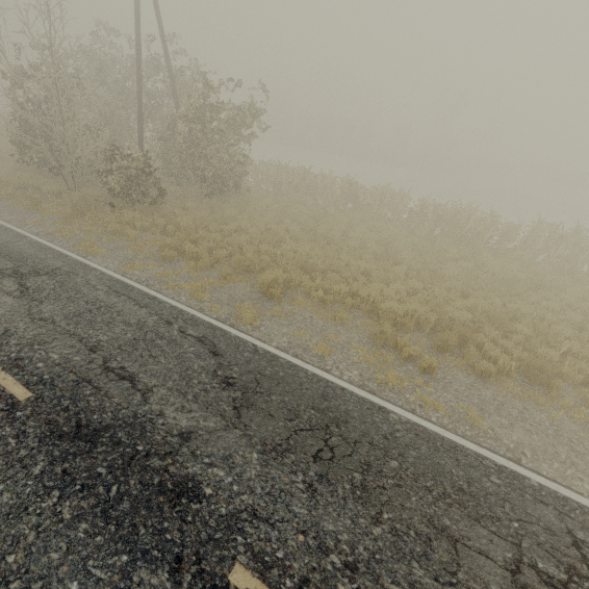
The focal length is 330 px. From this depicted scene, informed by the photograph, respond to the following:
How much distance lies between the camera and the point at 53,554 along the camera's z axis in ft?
11.3

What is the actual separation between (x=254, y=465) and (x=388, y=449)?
2.16 m

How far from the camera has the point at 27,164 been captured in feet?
57.9

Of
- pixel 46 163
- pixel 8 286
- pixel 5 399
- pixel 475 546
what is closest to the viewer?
pixel 475 546

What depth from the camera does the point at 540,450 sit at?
6009 millimetres

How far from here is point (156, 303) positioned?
8108 millimetres

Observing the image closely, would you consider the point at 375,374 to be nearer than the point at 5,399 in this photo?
No

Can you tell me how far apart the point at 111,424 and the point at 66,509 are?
1.23 meters

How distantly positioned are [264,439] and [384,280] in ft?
24.3

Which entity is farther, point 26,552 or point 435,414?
point 435,414

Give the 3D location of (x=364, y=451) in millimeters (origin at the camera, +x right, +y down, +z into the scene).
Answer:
(1086, 2444, 5191)

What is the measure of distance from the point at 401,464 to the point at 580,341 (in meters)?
7.71

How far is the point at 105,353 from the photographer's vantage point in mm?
6211

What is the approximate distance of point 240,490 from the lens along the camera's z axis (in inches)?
170

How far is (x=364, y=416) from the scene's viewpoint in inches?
230

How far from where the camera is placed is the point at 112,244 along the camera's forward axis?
11275 mm

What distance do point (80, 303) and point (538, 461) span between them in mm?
9660

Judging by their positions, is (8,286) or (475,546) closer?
(475,546)

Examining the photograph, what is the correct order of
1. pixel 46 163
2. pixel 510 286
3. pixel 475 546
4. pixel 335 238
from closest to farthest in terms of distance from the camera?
1. pixel 475 546
2. pixel 510 286
3. pixel 335 238
4. pixel 46 163

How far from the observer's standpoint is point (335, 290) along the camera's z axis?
403 inches

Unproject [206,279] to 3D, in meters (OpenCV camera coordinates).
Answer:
(-2.58, -0.44, 9.65)

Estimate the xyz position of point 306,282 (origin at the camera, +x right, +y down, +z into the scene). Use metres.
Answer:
(0.34, -0.35, 9.87)
